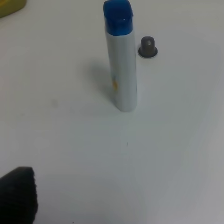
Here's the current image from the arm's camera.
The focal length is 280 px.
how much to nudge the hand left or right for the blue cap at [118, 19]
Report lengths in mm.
38 millimeters left
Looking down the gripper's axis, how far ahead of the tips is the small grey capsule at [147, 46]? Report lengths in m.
roughly 0.410 meters
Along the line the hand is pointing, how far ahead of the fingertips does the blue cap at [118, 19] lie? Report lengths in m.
roughly 0.232 meters
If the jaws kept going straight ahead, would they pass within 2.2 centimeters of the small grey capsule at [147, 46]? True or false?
true
